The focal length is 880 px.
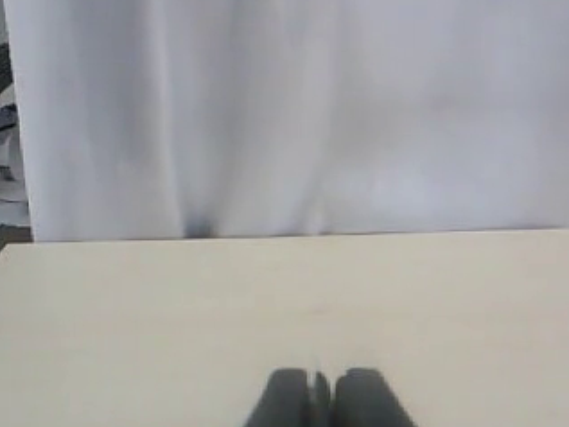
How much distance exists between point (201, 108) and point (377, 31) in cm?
13.7

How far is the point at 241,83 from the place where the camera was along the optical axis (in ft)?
2.088

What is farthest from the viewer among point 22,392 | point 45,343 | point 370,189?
point 370,189

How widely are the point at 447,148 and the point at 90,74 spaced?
0.863ft

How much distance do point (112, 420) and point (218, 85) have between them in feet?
0.854

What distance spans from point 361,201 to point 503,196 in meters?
0.109

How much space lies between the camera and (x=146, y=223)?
2.251 feet

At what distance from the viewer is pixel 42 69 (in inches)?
24.95

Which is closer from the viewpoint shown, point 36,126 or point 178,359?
point 178,359

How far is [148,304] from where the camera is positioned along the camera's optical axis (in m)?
0.602

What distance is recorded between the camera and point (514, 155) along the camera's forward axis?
0.657 metres

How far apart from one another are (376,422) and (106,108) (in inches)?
22.57

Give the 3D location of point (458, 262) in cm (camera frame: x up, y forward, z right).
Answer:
(-3.6, 64.0, 12.8)

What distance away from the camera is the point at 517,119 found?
2.113ft

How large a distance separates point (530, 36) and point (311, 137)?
0.171m

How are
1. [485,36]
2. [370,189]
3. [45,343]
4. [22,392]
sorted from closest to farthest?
1. [22,392]
2. [45,343]
3. [485,36]
4. [370,189]

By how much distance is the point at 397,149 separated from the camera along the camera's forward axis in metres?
0.657

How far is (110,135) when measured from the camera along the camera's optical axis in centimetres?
65.5

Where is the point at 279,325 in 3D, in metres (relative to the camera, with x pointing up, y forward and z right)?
(-0.072, 0.567, -0.003)

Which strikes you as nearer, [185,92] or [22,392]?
[22,392]

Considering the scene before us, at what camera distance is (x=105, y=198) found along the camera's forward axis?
0.677 m

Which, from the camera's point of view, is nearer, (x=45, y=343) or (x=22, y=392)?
(x=22, y=392)

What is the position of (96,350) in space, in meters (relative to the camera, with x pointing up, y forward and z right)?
(-0.084, 0.549, -0.115)
